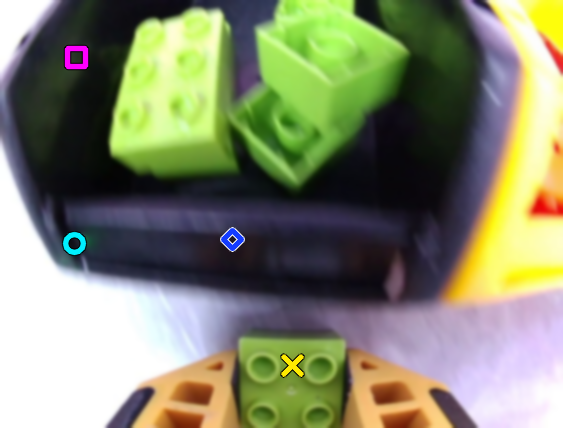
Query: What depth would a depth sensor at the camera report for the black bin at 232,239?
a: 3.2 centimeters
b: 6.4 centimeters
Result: b
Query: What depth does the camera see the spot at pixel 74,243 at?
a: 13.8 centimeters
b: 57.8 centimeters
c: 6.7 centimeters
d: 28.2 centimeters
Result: c
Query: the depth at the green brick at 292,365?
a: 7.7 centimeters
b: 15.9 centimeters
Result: a
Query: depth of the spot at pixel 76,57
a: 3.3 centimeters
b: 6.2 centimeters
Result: b
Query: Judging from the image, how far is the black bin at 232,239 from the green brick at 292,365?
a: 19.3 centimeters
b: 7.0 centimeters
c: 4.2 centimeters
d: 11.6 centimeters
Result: c
